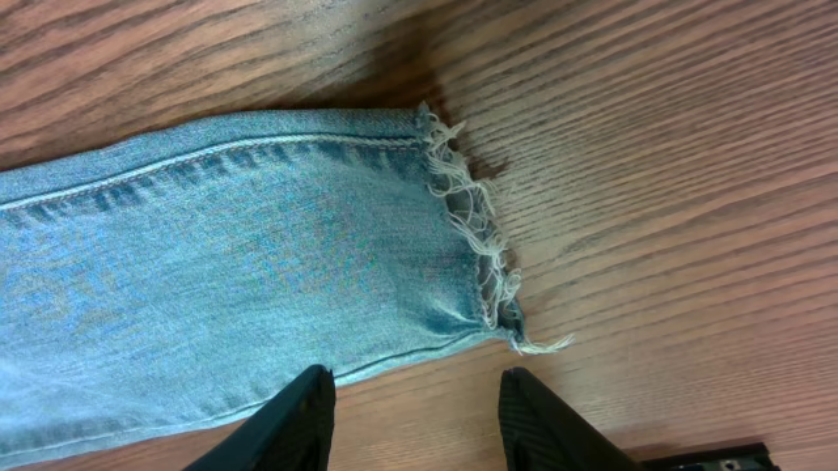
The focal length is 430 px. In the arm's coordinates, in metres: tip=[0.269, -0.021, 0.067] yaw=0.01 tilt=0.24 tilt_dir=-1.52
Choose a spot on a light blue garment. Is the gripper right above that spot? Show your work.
Light blue garment: pixel (237, 249)
Going straight down, the gripper lands at: (414, 206)
Error right in the picture ≈ -0.068 m
Error up in the picture ≈ -0.020 m
Picture right, in the arm's axes = (cos(yaw), sin(yaw)) = (cos(0.01), sin(0.01)) = (1.000, 0.010)
Picture up, in the arm's axes = (-sin(yaw), cos(yaw)) = (-0.010, 1.000)
Move = error right × picture right + error up × picture up = -0.068 × (1.000, 0.010) + (-0.020) × (-0.010, 1.000) = (-0.068, -0.021) m
Target = tip + move = (0.269, -0.021) + (-0.068, -0.021) = (0.201, -0.042) m
Distance to move = √((-0.068)² + (-0.021)²) = 0.071 m
Lined up (within 0.02 m)? 0.071 ≥ 0.02, so no
